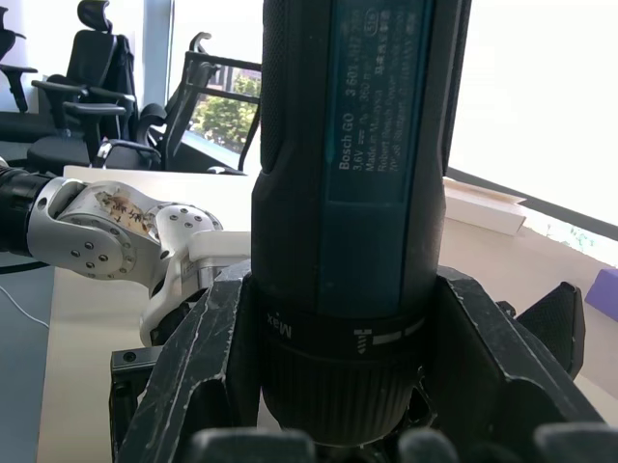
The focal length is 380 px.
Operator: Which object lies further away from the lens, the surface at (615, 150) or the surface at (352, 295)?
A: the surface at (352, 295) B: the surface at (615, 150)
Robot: B
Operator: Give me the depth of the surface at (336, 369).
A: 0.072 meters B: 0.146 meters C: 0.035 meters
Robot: A
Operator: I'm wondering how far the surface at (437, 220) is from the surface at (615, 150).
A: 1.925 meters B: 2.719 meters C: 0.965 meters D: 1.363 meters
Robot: C
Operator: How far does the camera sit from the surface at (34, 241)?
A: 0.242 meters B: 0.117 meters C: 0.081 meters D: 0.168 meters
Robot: A
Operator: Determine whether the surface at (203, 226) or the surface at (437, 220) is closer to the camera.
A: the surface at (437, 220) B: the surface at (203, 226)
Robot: A
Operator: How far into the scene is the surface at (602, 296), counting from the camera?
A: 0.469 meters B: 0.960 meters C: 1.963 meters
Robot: A
